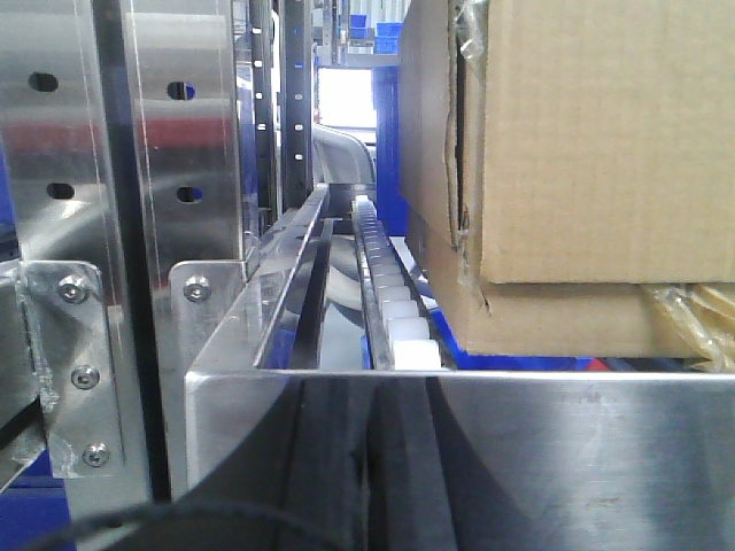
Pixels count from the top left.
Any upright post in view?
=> Yes.
